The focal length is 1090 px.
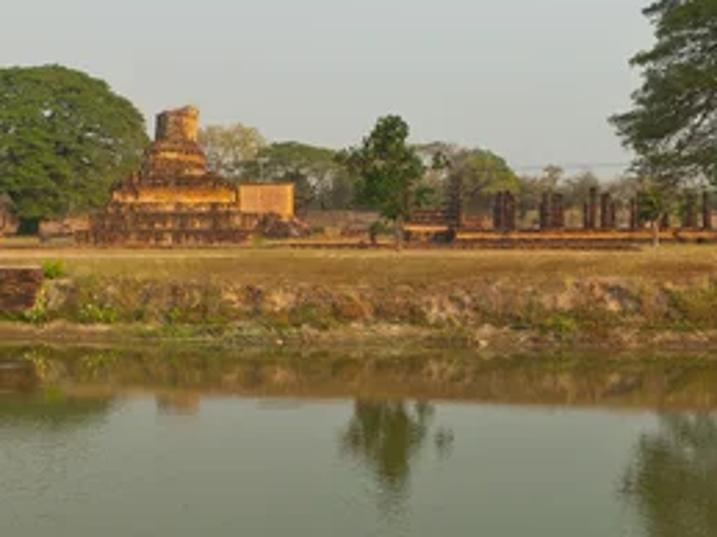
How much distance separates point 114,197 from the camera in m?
42.2

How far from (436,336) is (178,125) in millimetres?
26664

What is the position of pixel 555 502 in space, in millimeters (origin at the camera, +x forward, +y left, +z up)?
(11068, -1868, -2232)

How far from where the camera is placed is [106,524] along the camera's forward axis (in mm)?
9714

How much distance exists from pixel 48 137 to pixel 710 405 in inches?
1899

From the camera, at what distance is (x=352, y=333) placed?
2175 centimetres

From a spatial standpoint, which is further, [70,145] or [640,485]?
[70,145]

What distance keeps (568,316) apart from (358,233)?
21323 mm

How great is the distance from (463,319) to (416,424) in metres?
7.63

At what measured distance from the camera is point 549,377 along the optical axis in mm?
18786

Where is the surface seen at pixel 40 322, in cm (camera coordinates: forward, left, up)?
(2207, 651, -111)

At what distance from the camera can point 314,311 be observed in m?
22.2

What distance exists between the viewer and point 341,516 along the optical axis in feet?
33.8

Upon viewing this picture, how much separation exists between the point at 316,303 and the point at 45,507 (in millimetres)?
12555

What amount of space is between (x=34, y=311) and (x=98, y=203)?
37.8 meters

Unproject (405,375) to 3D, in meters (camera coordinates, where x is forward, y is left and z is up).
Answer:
(18.70, -0.75, -1.75)

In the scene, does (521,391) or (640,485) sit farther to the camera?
(521,391)

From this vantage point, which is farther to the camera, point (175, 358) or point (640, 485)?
point (175, 358)

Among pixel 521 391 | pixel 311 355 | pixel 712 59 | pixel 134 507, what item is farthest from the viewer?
pixel 712 59

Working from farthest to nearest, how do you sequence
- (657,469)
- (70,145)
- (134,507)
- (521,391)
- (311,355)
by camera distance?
(70,145), (311,355), (521,391), (657,469), (134,507)

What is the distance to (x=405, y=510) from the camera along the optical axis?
10.6 metres

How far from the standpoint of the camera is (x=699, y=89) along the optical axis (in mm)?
25014

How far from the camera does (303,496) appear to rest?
10.9m
